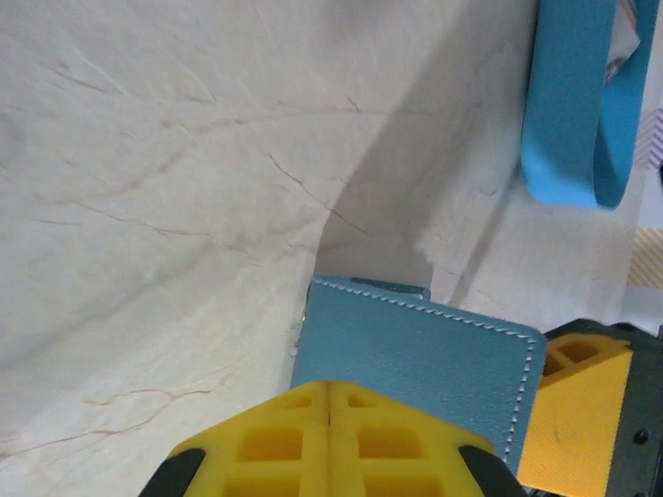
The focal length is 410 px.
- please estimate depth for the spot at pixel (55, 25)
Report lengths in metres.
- 0.089 m
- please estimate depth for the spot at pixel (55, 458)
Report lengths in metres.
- 0.102 m
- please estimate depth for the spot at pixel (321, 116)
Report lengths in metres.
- 0.145 m
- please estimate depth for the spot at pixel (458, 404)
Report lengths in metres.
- 0.109 m
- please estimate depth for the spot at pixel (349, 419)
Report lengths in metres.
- 0.071 m
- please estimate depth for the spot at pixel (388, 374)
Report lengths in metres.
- 0.122 m
